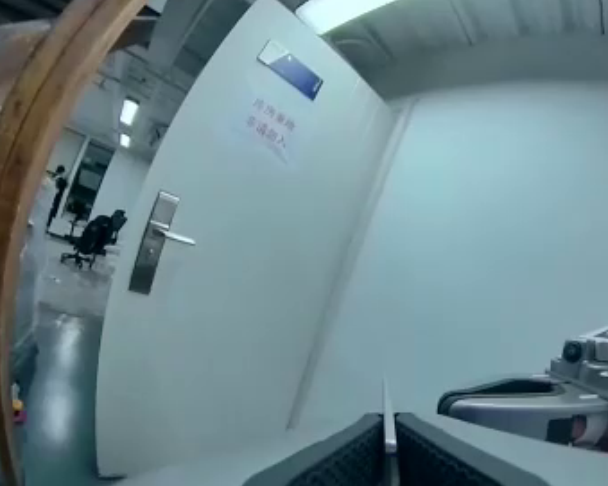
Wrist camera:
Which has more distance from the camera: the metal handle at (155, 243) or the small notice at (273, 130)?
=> The small notice.
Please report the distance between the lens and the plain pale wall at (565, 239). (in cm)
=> 61.7 cm.
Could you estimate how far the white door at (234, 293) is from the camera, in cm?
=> 109.6 cm.
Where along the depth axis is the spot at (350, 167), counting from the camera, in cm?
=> 130.7 cm.
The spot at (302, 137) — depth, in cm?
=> 116.4 cm.
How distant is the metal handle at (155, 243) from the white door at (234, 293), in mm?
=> 346 mm.
